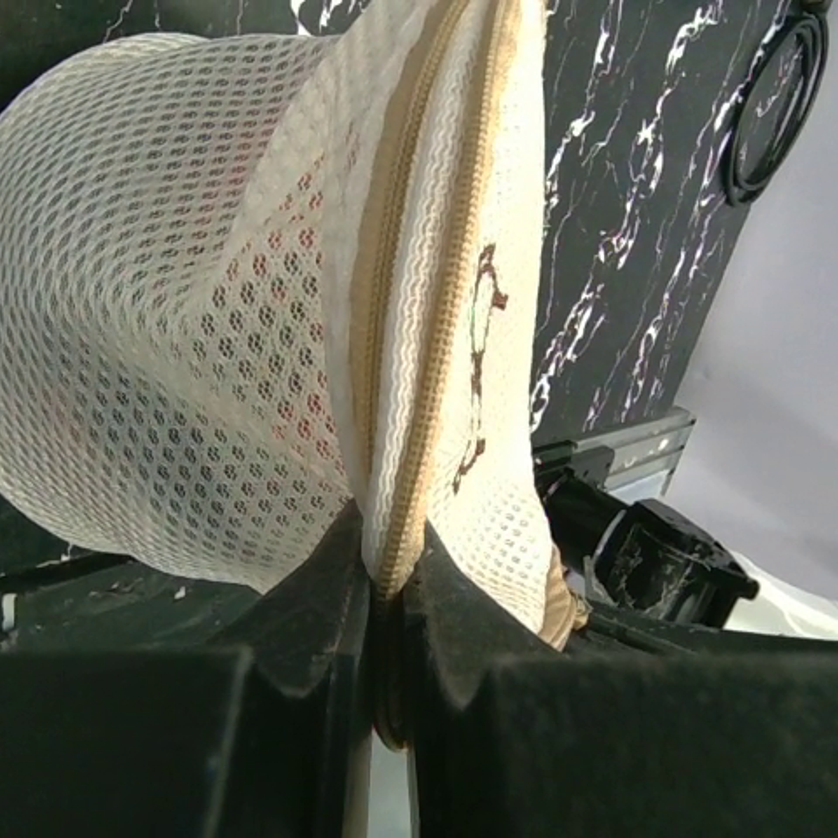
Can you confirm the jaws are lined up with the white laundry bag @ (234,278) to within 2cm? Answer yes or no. No
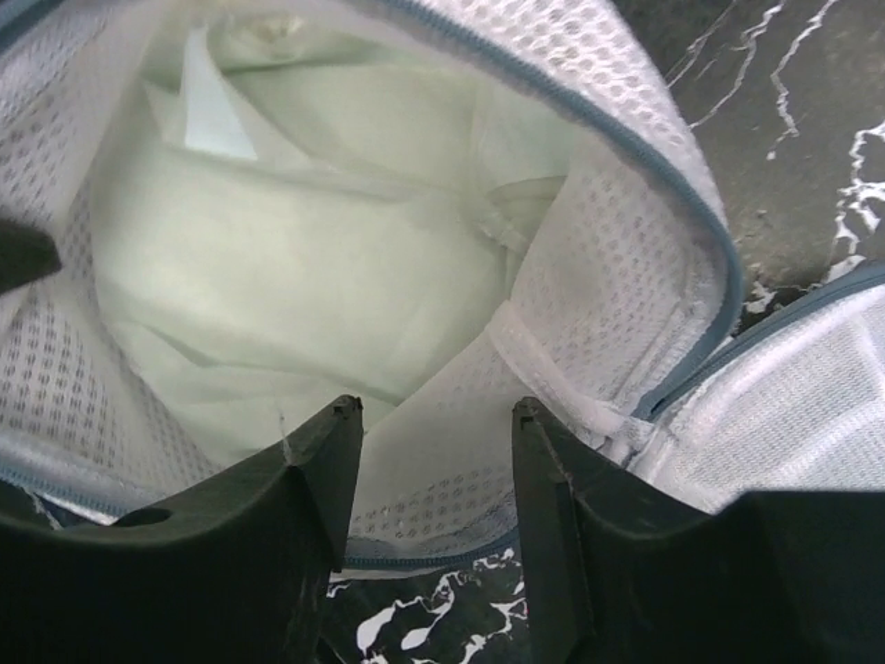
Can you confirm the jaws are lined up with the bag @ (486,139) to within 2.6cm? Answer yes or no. No
